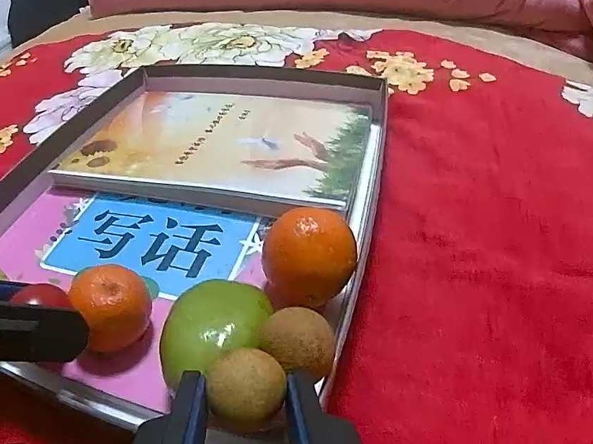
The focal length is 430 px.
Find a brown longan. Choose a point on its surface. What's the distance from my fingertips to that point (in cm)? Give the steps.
Where the fingertips would meet: at (252, 391), depth ≈ 12.9 cm
Brown longan: at (247, 389), depth ≈ 11.0 cm
Forward = object depth - fingertip depth = 11.0 - 12.9 = -1.9 cm
Right of the fingertips ≈ -0.2 cm
Down from the fingertips ≈ -0.6 cm
Straight-line distance = √(forward² + right² + down²) = √((-1.9)² + (-0.2)² + (-0.6)²) = 2.0 cm
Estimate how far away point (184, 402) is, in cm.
10.4
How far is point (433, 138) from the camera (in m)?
0.279
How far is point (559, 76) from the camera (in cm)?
35.5
